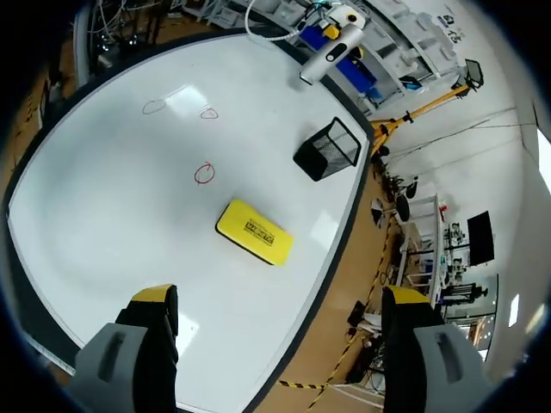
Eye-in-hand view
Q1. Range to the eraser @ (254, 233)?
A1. ~23.9 cm.

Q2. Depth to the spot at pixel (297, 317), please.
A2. ~27.0 cm.

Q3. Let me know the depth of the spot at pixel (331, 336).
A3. ~124.4 cm.

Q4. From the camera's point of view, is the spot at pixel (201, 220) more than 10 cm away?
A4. Yes.

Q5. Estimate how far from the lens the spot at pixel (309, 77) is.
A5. ~32.4 cm.

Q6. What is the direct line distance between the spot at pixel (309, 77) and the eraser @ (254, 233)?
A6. ~35.4 cm.

